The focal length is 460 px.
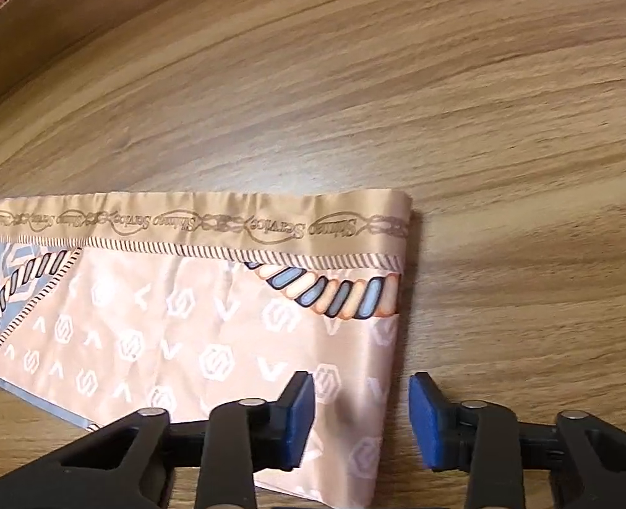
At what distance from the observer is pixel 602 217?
16.8cm

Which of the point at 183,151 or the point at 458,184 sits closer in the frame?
the point at 458,184

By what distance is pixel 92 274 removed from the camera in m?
0.247

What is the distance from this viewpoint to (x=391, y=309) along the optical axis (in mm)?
184

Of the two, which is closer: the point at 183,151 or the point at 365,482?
the point at 365,482

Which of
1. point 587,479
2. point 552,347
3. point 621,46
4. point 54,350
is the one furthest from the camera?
point 54,350

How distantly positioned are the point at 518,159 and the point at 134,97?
0.246m

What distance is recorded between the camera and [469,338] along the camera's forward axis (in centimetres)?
17.2

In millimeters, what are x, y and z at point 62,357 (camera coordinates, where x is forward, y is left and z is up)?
(236, 148, -58)

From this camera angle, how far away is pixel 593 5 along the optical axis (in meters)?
0.204

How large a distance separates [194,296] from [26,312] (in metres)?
0.138

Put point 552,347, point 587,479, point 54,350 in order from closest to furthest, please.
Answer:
point 587,479 < point 552,347 < point 54,350

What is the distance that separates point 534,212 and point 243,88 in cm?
17.4

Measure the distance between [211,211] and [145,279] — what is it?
50 mm

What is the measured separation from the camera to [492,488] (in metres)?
0.061

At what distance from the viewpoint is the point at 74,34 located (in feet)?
1.142

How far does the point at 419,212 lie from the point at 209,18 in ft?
0.712

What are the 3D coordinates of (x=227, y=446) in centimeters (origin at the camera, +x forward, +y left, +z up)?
(7.8, 1.6, -3.5)

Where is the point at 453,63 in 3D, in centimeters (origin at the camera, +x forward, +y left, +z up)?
(21.7, -7.0, 10.0)

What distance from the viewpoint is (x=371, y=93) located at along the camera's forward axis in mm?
226

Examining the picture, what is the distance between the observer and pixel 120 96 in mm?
295

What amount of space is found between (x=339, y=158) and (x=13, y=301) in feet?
0.776
